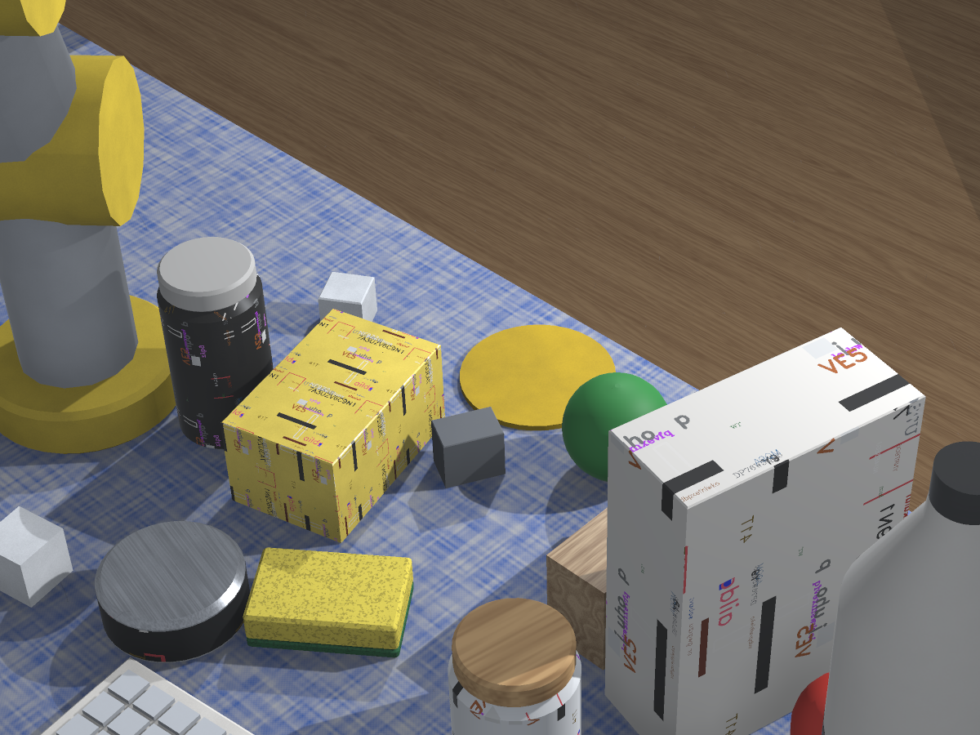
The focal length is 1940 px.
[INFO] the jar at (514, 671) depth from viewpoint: 90.9 cm
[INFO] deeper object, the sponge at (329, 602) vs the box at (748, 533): The sponge
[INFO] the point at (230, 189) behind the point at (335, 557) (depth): 32.8 cm
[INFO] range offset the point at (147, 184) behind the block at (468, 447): 27.6 cm
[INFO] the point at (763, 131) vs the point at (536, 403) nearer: The point at (536, 403)
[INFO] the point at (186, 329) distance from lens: 115.4 cm
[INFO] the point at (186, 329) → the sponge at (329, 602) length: 19.1 cm
